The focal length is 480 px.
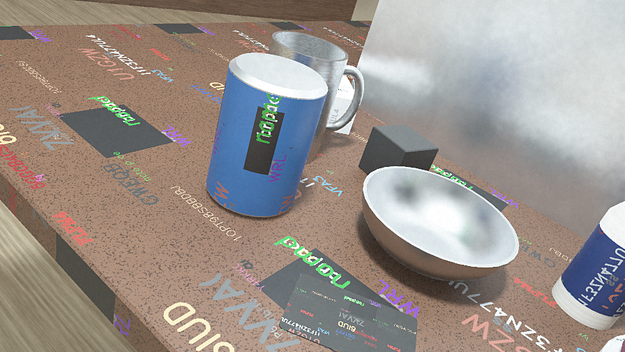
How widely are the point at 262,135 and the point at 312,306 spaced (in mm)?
121

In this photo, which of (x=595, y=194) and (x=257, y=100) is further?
(x=595, y=194)

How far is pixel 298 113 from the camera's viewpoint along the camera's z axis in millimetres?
330

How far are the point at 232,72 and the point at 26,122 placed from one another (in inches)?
7.81

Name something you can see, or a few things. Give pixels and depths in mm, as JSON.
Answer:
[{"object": "can", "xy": [264, 133], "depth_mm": 333}, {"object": "card", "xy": [346, 320], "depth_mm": 309}, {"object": "bowl", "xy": [437, 225], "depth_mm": 428}, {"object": "cube", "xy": [397, 149], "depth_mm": 451}]

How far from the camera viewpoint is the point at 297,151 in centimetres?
35.1

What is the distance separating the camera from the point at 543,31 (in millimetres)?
481

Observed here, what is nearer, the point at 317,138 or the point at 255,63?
the point at 255,63

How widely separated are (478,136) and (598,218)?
0.148m

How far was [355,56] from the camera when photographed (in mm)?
857

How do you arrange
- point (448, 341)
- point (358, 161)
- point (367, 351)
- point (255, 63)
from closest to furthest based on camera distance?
point (367, 351) < point (448, 341) < point (255, 63) < point (358, 161)

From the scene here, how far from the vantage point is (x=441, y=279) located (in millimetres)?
346

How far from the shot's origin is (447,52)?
0.548 metres

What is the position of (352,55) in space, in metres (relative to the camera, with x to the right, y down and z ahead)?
(0.072, -0.216, 0.860)

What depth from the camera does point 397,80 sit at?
1.957ft

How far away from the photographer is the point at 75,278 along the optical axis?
12.16 inches

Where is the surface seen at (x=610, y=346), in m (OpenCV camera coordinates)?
(0.111, 0.063, 0.178)

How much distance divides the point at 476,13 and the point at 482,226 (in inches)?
9.64
